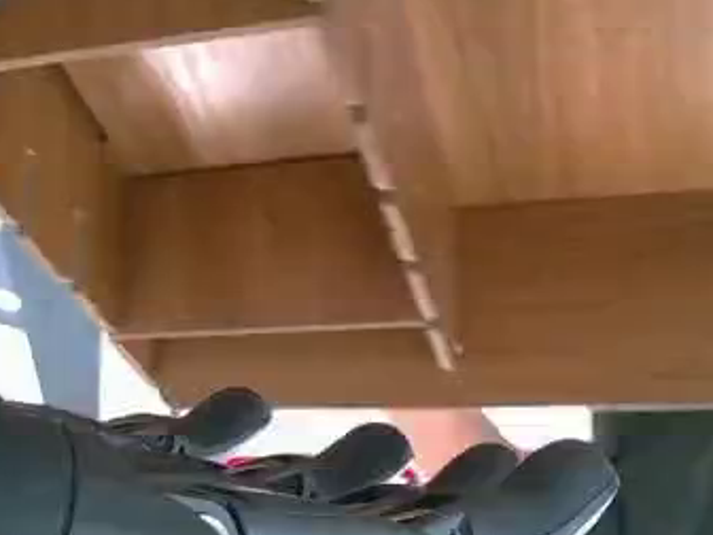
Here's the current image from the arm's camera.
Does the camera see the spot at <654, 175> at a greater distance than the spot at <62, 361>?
Nope
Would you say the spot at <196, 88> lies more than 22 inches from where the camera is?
Nope
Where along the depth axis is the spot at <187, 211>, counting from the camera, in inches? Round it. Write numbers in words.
Eleven inches
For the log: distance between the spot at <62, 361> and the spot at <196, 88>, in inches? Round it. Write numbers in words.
Forty-six inches
